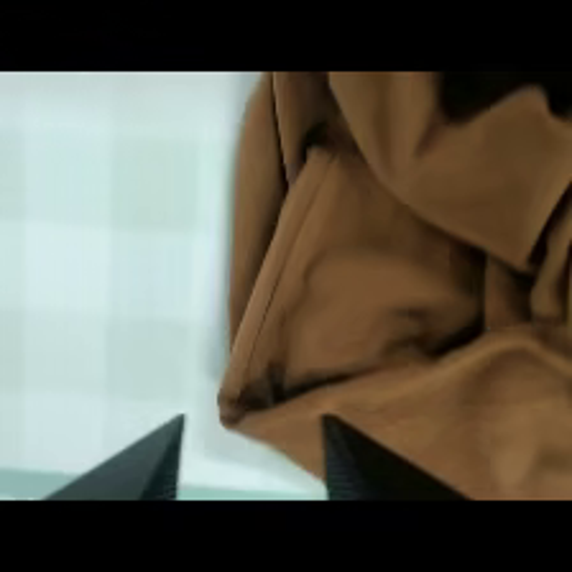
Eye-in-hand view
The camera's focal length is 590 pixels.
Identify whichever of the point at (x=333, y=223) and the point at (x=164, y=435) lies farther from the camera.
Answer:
the point at (x=333, y=223)
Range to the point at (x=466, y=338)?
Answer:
29 cm
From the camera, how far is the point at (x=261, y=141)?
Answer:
27 cm
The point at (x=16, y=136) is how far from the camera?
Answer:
28 cm
